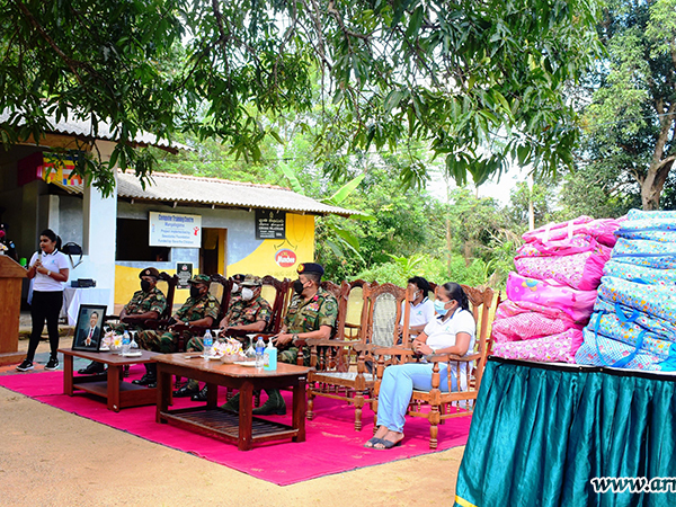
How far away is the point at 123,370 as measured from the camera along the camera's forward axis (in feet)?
26.9

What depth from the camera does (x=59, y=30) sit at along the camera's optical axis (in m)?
4.95

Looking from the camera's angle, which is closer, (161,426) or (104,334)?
(161,426)

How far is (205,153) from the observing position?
2732 cm

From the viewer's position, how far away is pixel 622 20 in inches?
748

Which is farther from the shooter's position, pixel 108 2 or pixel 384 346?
pixel 384 346

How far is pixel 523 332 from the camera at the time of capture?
3.17m

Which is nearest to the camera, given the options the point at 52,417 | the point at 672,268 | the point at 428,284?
the point at 672,268

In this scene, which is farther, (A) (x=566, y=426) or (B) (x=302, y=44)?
(B) (x=302, y=44)

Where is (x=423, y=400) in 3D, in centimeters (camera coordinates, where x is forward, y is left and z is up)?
(500, -65, -112)

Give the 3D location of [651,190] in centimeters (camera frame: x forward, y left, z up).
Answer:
(1967, -944, 188)

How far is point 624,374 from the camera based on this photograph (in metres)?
2.84

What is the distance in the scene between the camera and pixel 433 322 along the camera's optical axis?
554cm

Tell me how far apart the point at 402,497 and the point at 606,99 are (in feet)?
54.8

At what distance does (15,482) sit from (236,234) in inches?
529

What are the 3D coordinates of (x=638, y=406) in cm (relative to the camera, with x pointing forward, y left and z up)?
(278, -128, -65)

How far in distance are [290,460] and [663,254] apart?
2.81m

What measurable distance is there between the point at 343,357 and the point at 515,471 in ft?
11.6

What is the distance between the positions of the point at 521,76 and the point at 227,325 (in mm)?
4187

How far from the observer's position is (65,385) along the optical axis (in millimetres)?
6752

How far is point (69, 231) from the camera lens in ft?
45.9

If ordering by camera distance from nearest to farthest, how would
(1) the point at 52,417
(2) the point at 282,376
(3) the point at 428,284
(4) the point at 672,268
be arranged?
1. (4) the point at 672,268
2. (2) the point at 282,376
3. (1) the point at 52,417
4. (3) the point at 428,284

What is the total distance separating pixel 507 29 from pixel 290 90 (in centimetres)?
328
